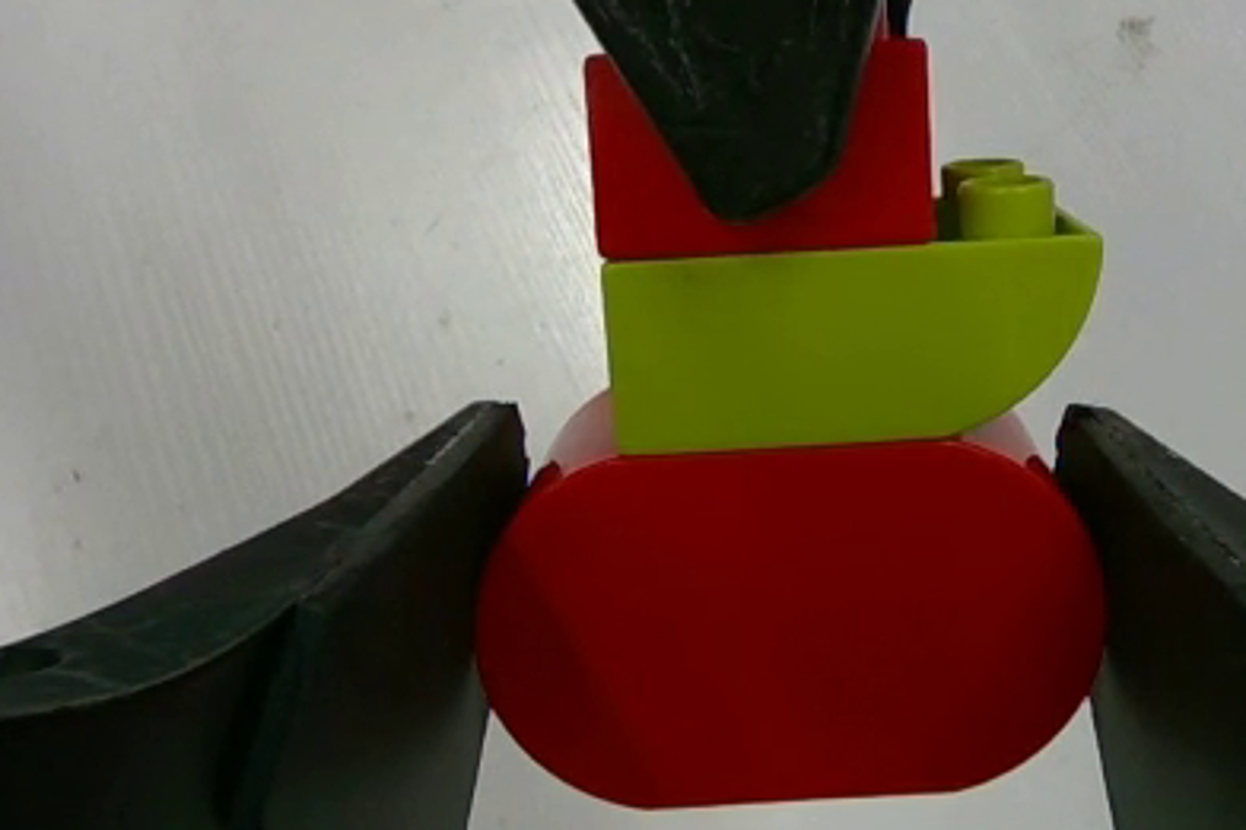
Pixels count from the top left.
Prompt: Which way should a virtual pan shift the view, left or right, so that the red lego near (837, 621) drifts toward the centre?
Response: right

Prompt: Scanning the photo from its left edge to its right, does the centre come before or after the red lego near (837, 621)?
Response: before

